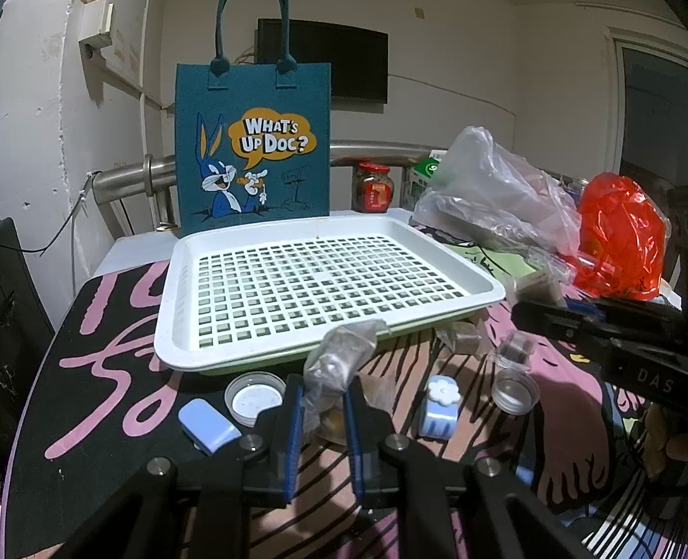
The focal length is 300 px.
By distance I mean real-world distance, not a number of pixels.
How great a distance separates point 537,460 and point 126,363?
318 millimetres

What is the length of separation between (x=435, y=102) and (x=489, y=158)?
1.699m

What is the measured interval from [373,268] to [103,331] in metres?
0.302

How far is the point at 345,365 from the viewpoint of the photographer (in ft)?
0.356

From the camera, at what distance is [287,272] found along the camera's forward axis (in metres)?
0.329

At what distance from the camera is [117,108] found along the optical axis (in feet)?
1.628

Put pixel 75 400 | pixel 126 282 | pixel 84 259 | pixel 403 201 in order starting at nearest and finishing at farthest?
pixel 75 400 < pixel 126 282 < pixel 84 259 < pixel 403 201

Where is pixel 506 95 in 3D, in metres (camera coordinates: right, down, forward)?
(1.362, -1.550, 1.921)

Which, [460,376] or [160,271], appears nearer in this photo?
[460,376]

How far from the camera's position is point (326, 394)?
0.340 feet

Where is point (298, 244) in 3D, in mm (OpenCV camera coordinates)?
(-60, -47, 400)

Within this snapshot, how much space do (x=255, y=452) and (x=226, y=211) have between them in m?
0.452

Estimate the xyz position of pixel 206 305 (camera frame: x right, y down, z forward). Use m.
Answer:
(-0.127, 0.022, 0.261)

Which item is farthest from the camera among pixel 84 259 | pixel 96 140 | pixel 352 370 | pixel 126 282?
pixel 96 140

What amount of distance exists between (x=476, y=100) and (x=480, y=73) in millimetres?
246

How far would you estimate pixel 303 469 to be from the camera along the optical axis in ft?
0.473

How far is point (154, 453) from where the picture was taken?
0.134m

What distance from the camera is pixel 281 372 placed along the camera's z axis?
211 mm

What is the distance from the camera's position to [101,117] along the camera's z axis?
0.398 m

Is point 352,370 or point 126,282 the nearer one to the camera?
point 352,370

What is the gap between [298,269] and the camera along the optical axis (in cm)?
33.9

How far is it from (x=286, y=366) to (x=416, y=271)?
0.650ft

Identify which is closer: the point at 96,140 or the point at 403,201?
the point at 96,140
